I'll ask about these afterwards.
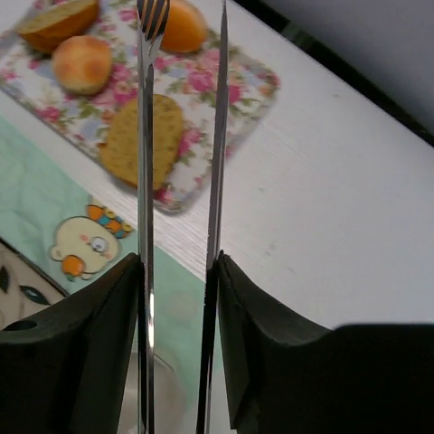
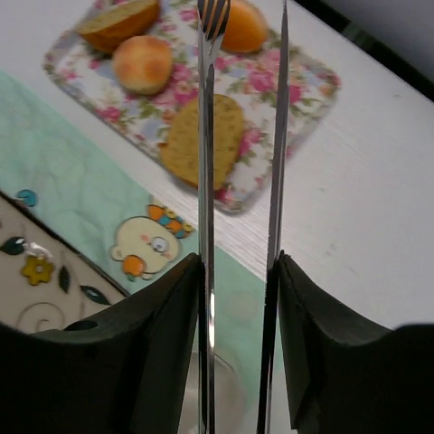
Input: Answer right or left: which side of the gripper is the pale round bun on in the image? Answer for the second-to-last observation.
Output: left
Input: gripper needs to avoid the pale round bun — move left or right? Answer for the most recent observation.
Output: right
